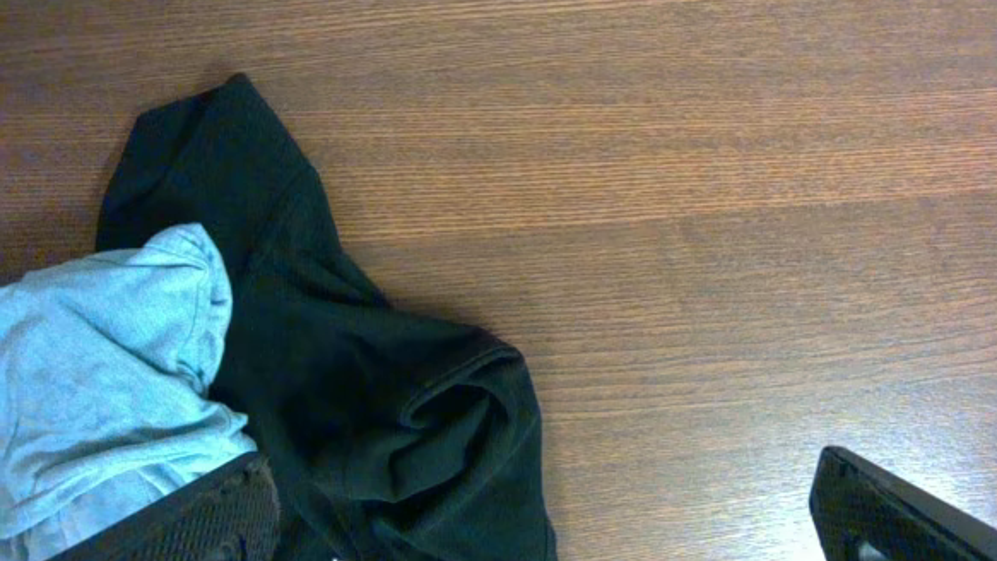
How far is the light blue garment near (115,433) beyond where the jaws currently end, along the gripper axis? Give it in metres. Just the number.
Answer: 0.112
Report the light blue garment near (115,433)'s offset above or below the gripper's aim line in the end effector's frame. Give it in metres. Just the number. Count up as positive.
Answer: -0.090
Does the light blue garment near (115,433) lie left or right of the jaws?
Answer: left
